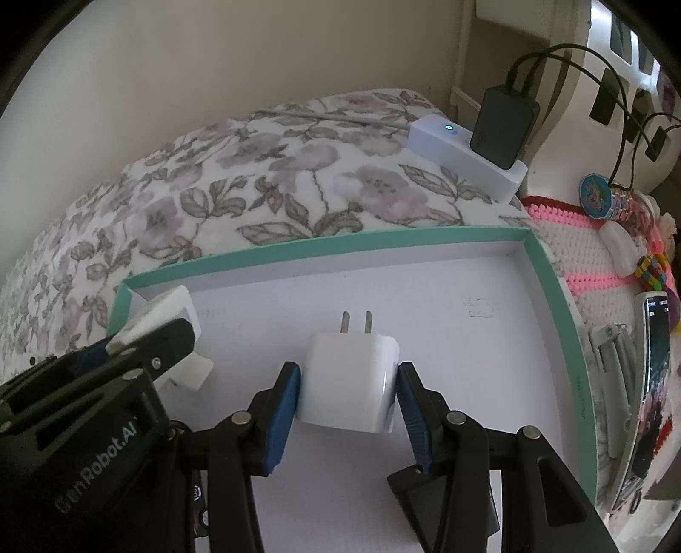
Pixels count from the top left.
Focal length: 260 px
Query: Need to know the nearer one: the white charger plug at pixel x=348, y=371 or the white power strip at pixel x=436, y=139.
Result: It's the white charger plug.
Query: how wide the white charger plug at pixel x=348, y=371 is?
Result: I'd estimate 4.0 cm.
